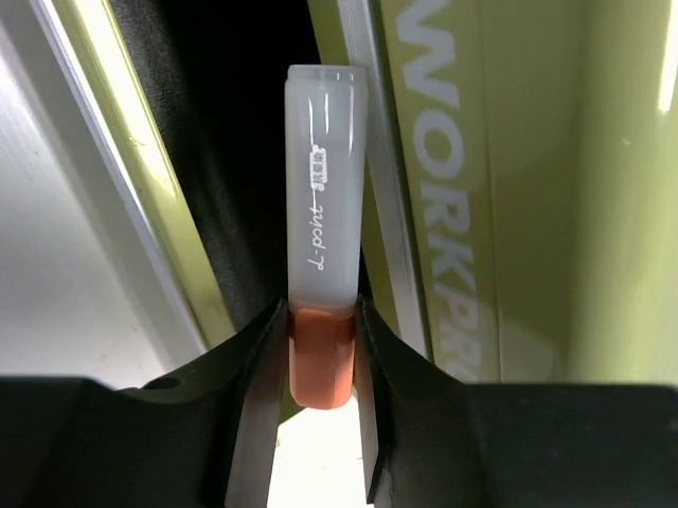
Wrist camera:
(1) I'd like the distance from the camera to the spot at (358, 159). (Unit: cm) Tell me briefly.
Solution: The spot at (358, 159) sits 12.2 centimeters from the camera.
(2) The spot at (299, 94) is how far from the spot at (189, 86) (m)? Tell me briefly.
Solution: As the crow flies, the spot at (189, 86) to the spot at (299, 94) is 0.111 meters.
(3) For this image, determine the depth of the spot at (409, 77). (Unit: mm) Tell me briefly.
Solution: The spot at (409, 77) lies at roughly 102 millimeters from the camera.
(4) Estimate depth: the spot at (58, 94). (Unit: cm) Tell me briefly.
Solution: The camera sees the spot at (58, 94) at a depth of 18.4 centimeters.
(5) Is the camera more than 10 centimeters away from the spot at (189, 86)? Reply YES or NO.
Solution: YES
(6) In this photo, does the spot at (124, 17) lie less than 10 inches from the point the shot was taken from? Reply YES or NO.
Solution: YES
